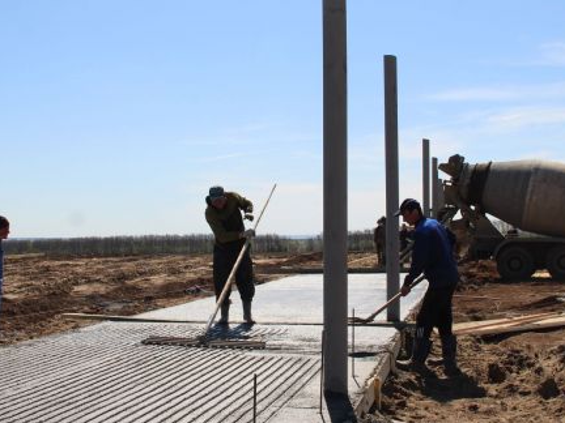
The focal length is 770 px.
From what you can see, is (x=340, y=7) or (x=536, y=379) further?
(x=536, y=379)

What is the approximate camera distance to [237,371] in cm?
594

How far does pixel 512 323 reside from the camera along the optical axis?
9.68 meters

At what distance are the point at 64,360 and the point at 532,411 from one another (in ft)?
12.6

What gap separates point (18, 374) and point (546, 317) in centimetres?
672

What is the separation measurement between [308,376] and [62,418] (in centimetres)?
187

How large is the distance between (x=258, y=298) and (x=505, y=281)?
7796 mm

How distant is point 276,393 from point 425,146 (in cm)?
1302

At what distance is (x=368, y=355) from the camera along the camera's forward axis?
21.5 ft

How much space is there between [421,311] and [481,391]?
0.95 metres

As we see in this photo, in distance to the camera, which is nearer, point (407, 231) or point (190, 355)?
point (190, 355)

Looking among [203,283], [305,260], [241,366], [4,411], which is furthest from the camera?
[305,260]

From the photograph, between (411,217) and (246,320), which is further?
(246,320)

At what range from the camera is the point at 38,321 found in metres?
11.4

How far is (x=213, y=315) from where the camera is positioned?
7.78m

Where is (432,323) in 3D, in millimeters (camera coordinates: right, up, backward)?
(1427, -1066, -7365)

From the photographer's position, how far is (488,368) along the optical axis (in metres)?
7.38

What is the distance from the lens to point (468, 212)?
17.9m

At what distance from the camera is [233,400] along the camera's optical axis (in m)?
5.00

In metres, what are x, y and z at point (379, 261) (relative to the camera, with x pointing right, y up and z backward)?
(2.66, -1.38, -21.09)

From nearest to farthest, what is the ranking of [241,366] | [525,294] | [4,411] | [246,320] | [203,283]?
[4,411] < [241,366] < [246,320] < [525,294] < [203,283]

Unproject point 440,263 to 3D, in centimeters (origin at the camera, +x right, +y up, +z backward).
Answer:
(148, -49, -726)

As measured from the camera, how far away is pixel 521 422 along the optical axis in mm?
5709
